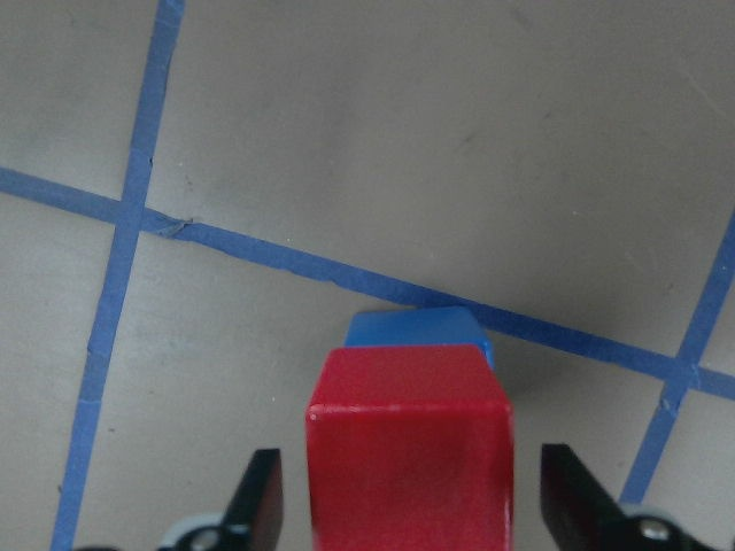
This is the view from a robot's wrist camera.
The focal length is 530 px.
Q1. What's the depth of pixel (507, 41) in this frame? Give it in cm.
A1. 20.1

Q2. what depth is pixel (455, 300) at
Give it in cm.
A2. 21.7

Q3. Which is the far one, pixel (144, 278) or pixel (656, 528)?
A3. pixel (144, 278)

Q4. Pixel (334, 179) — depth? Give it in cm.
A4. 21.2

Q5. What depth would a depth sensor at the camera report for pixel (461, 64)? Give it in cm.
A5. 20.3

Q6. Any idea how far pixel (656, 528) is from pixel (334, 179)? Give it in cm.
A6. 15.6

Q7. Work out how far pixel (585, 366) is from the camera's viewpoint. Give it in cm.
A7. 22.1

